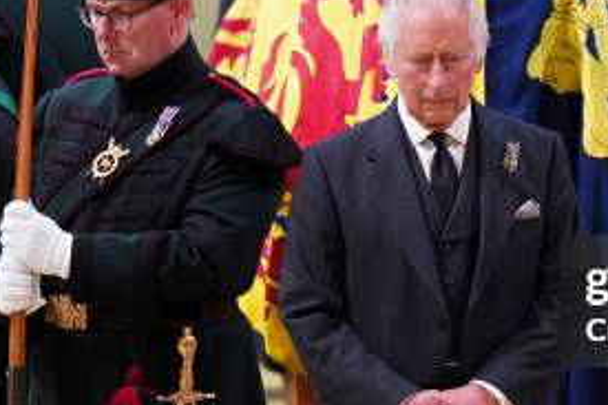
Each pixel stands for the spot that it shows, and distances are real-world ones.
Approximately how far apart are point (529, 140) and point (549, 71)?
6.28ft

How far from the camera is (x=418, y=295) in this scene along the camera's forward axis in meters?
11.7

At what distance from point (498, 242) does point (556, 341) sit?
0.24m

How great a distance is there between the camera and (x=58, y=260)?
488 inches

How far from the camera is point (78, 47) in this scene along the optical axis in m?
16.3

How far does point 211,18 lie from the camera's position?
23054 millimetres

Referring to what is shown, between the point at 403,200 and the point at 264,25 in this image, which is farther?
the point at 264,25

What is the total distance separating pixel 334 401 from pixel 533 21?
2.41 meters

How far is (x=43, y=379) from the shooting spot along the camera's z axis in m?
13.0

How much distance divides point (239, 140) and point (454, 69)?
3.34ft

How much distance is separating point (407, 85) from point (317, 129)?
2448mm

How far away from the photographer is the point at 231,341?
13.0 meters

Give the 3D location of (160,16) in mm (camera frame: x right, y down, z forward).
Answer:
(-290, -375, 12858)

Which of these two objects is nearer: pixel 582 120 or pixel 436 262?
pixel 436 262

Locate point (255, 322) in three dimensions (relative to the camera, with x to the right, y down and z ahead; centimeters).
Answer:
(-11, 27, 1441)

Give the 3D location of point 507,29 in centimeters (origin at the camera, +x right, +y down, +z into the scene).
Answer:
(44, -38, 1385)

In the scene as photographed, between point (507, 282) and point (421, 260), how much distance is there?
19 centimetres

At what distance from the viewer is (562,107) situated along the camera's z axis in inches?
554

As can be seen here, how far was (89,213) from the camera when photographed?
41.8ft

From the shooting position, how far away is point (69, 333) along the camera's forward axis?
1291cm

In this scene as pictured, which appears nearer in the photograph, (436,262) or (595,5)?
(436,262)
